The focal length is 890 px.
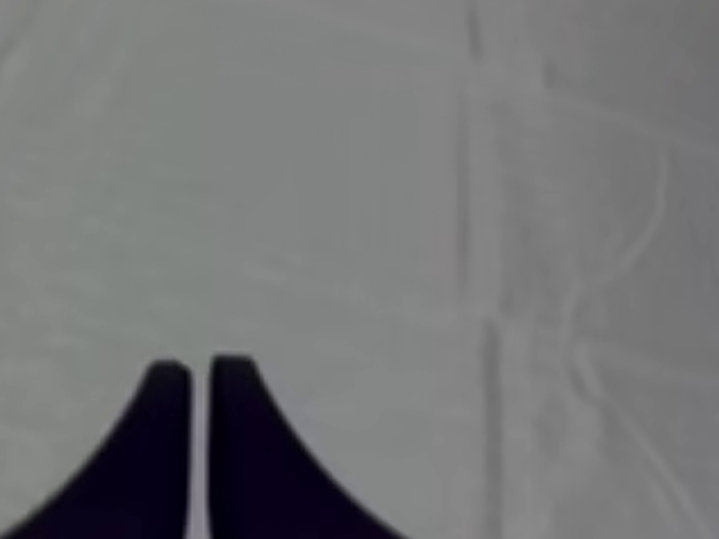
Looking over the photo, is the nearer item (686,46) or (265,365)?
(265,365)

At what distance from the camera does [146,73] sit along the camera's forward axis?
1.287 feet

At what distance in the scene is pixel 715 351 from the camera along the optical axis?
0.397 metres

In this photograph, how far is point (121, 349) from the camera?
0.299 meters

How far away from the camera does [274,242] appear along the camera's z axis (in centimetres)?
35.2

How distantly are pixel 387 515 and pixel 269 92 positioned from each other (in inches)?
8.20

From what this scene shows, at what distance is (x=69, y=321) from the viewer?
300mm

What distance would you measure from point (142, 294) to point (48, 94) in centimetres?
11.4

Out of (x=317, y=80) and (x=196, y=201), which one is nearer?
(x=196, y=201)

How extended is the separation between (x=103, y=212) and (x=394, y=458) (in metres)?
0.146

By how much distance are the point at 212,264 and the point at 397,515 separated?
118mm

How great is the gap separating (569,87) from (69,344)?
0.326m

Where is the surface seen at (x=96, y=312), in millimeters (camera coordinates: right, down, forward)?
(-93, 16, 306)

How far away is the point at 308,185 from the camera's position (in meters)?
0.378

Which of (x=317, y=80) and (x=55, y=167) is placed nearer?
(x=55, y=167)

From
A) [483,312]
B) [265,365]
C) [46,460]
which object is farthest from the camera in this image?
[483,312]

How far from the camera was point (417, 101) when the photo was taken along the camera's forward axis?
1.441ft

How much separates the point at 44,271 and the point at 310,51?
193mm

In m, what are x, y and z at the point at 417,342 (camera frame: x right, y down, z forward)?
(0.023, 0.028, 0.345)

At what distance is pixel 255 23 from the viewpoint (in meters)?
0.440

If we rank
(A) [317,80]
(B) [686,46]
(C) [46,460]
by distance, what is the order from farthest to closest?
(B) [686,46], (A) [317,80], (C) [46,460]

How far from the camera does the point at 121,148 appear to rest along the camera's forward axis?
0.359 m

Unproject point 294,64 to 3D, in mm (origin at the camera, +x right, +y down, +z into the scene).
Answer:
(-31, -101, 427)
